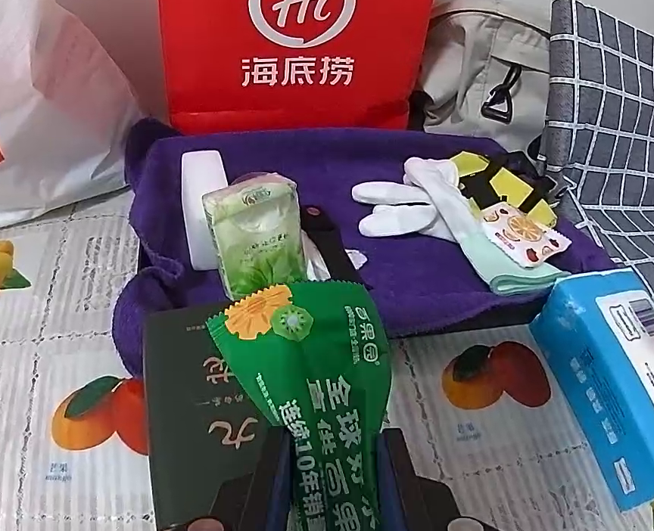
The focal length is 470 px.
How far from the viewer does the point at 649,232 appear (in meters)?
0.427

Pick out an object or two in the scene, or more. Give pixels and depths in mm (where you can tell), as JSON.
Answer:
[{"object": "dark green rectangular box", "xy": [182, 404], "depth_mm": 192}, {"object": "red paper carrier bag", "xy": [303, 3], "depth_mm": 333}, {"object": "purple towel", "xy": [416, 283]}]

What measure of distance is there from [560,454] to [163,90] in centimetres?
44.3

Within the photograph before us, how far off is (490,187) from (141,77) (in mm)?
339

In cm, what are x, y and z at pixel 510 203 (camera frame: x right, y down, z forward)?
(15.7, -5.7, 37.9)

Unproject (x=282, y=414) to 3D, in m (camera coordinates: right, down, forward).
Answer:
(-0.012, 0.039, 0.118)

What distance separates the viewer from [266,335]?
13.1 centimetres

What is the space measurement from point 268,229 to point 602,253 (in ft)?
0.909

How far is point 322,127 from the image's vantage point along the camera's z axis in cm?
41.8

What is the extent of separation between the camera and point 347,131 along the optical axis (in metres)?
0.419

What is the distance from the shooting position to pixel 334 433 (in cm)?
11.7

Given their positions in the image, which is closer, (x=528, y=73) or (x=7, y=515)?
(x=7, y=515)

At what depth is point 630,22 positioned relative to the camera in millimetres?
502

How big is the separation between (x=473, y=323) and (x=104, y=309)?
0.255 metres

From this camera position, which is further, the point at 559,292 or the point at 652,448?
the point at 559,292

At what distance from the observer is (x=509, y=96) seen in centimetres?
42.4

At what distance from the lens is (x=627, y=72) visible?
38.4 cm

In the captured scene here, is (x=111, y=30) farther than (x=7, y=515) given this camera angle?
Yes
